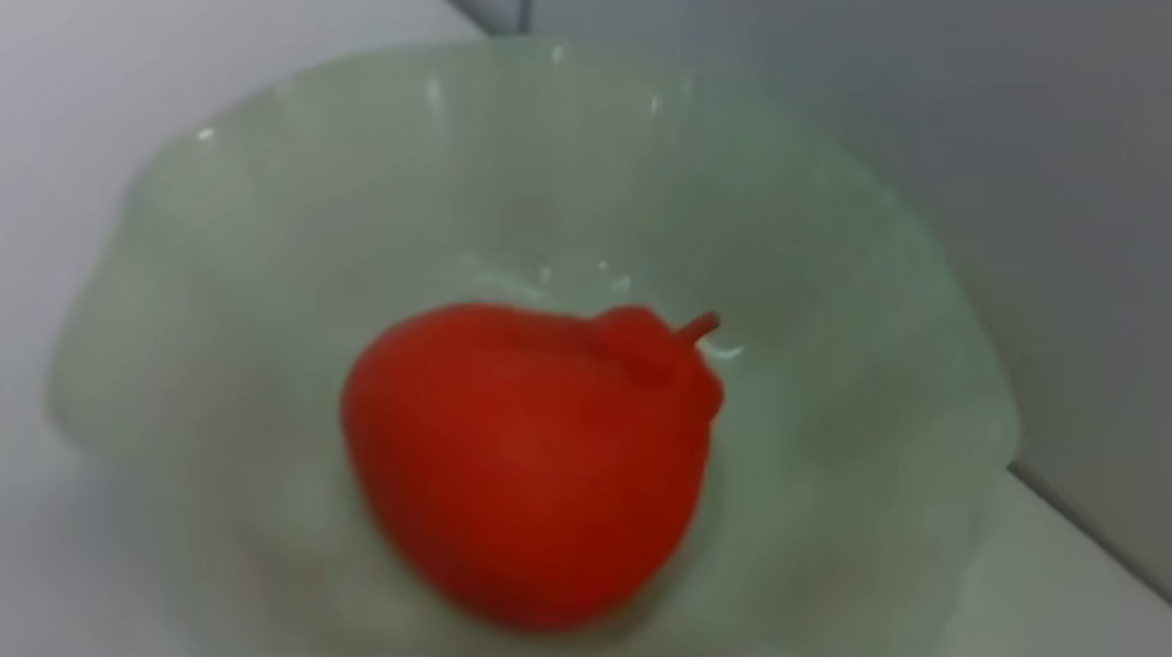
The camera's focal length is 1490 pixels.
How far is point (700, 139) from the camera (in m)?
0.423
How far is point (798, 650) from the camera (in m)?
0.344
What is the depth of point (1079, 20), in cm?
35.4
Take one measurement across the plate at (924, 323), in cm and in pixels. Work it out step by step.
True size ≈ 21.3 cm
Opposite edges: (100, 261), (984, 528)
Size in the image = √((984 - 100)² + (528 - 261)²) = 923 px
